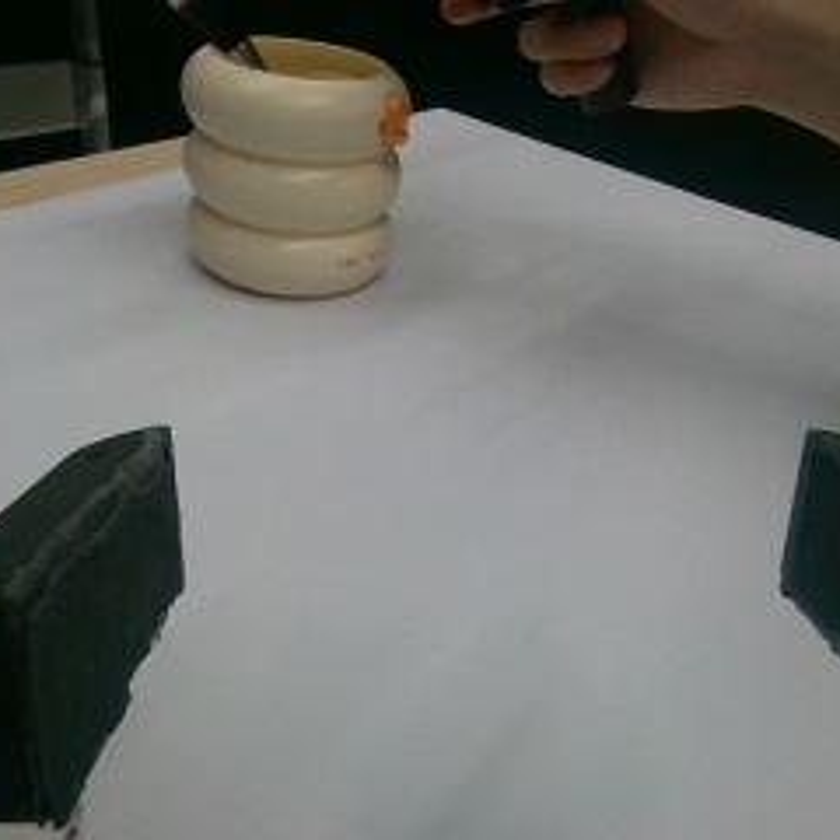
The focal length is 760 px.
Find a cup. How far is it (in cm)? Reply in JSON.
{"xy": [299, 120], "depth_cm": 31.1}
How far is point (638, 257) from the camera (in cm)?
47.3
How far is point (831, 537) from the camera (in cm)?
9.1
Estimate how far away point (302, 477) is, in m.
0.268
